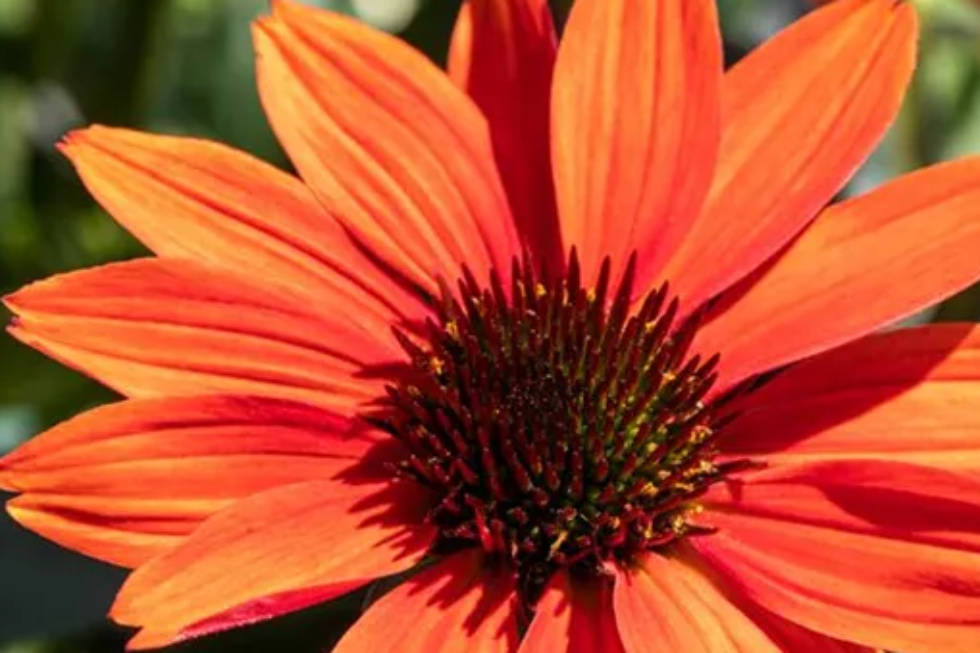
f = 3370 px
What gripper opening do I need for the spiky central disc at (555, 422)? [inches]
1.1 in
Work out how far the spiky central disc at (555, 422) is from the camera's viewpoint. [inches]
11.2 in
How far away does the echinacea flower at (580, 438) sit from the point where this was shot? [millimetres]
284 mm
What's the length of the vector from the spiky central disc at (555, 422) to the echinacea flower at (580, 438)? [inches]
0.1 in
